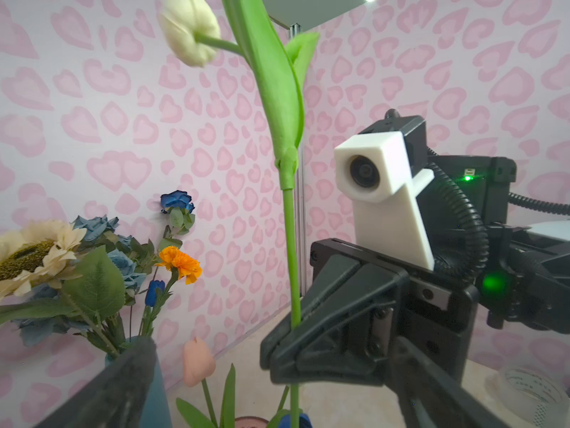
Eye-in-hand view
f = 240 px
Q1. Turning the picture 90 degrees anticlockwise into portrait, which half would hold the dark blue tulip at (x=156, y=284), the top or bottom?
A: bottom
B: top
A1. A

Q2. If the lens is focused on the cream tulip at (x=187, y=18), should I tell the photographer to turn the focus nearer or farther to sharpen the blue vase at (x=159, y=400)?
A: nearer
B: farther
A2. B

Q3. In the OpenGL convention, where the camera looks down the negative z axis, which object has a z value nearer to zero, the pink tulip at (x=199, y=361) or the cream tulip at (x=187, y=18)?
A: the cream tulip
B: the pink tulip
A3. A

